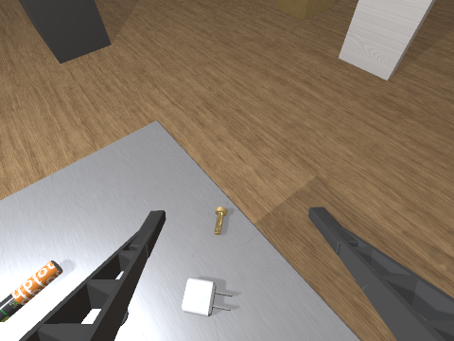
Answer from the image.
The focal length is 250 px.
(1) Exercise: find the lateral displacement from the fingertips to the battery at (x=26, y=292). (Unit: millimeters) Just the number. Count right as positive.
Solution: -210
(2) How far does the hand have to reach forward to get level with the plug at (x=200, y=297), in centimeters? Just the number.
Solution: 4.4
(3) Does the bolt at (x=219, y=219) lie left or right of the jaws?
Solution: left
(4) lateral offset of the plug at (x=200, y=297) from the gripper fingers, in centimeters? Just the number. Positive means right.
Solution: -2.9
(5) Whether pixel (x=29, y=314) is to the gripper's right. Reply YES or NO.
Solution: NO
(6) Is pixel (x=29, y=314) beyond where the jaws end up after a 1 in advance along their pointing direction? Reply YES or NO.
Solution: YES
